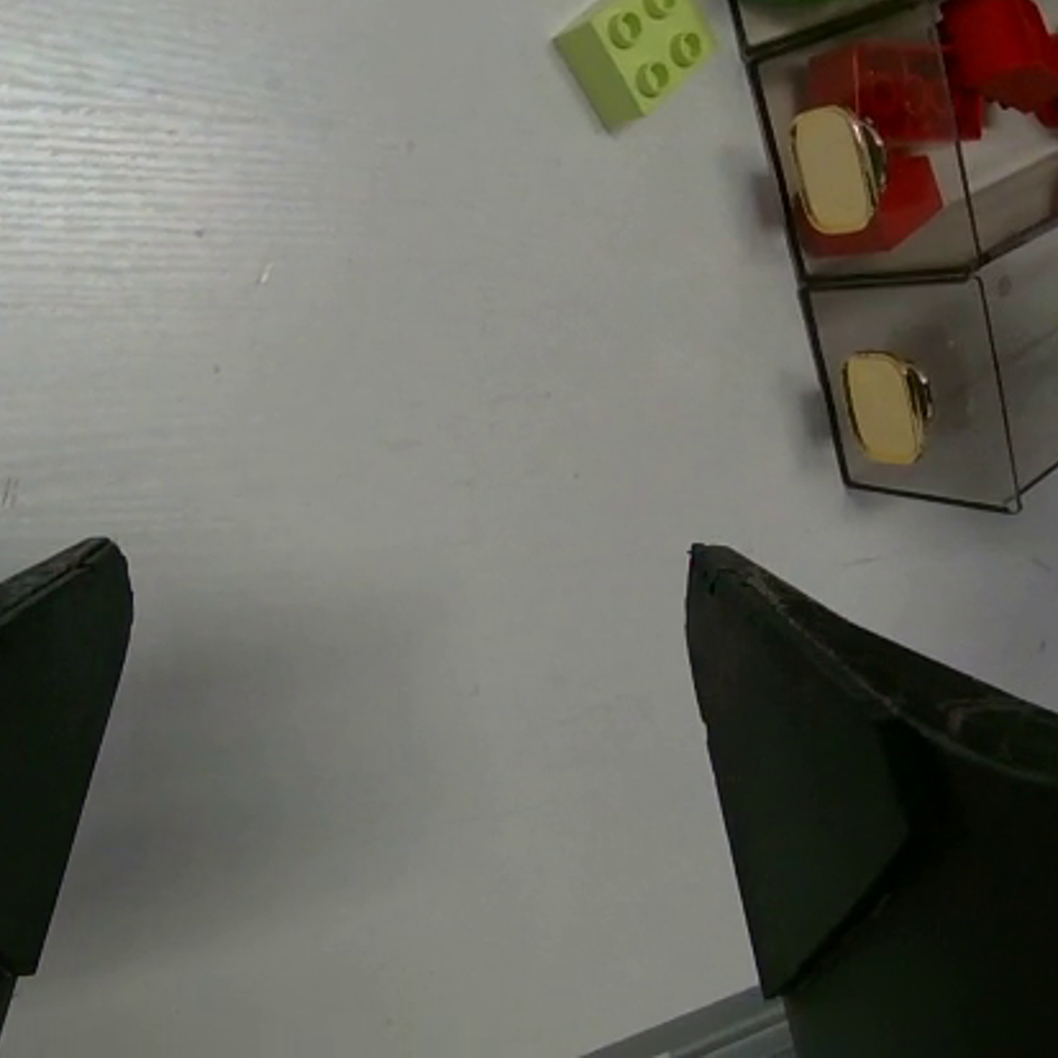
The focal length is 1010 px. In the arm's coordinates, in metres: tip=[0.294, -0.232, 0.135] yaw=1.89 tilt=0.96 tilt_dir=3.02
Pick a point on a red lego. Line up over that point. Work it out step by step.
Red lego: at (997, 34)
Where the gripper would land: (173, 499)
Error right in the picture ≈ 0.266 m
Error up in the picture ≈ 0.149 m
Picture right, in the arm's axes = (cos(yaw), sin(yaw)) = (cos(1.89), sin(1.89)) = (-0.314, 0.949)
Picture up, in the arm's axes = (-sin(yaw), cos(yaw)) = (-0.949, -0.314)
Move = error right * picture right + error up * picture up = 0.266 * (-0.314, 0.949) + 0.149 * (-0.949, -0.314) = (-0.225, 0.206) m
New position = tip + move = (0.294, -0.232) + (-0.225, 0.206) = (0.069, -0.026) m
Distance to move = sqrt((-0.225)^2 + 0.206^2) = 0.305 m
Lined up to begin with (within 0.02 m)? 0.305 >= 0.02, so no
